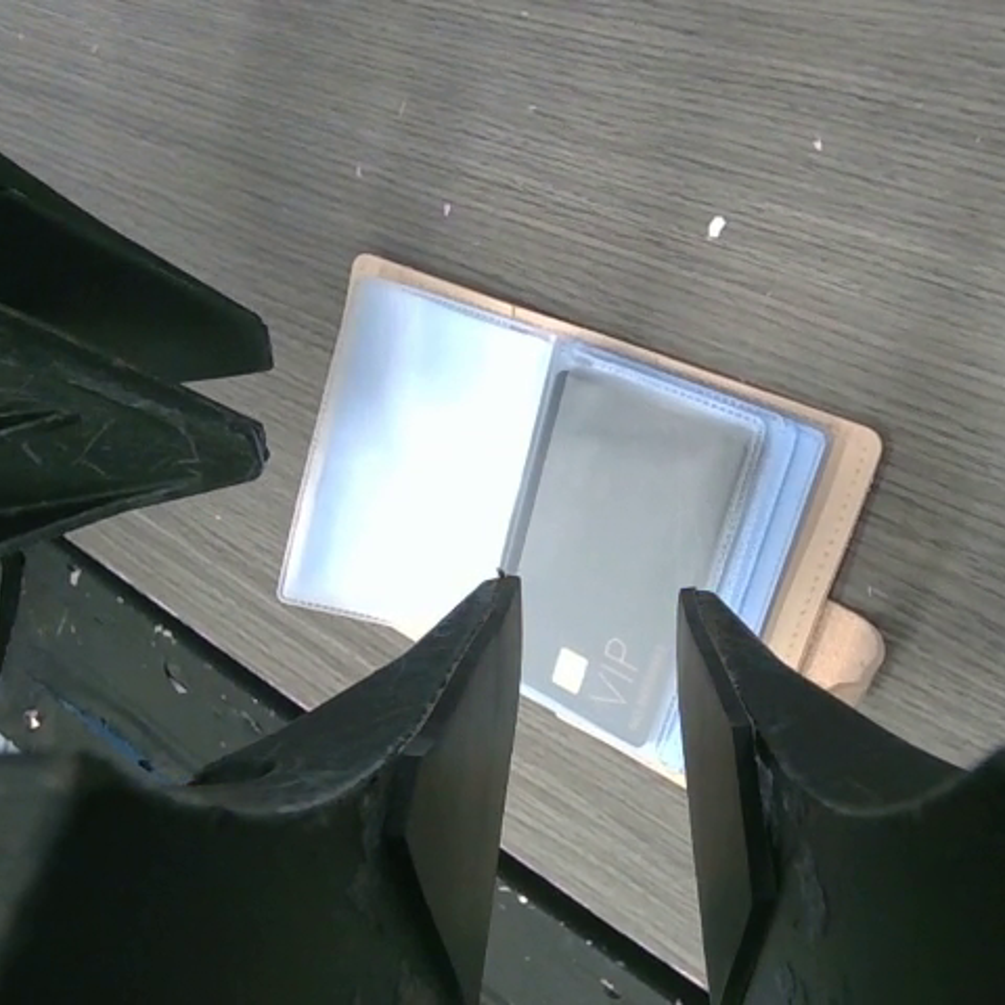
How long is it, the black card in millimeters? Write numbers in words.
Eighty-seven millimetres
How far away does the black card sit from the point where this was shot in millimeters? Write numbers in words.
Two hundred twenty-one millimetres
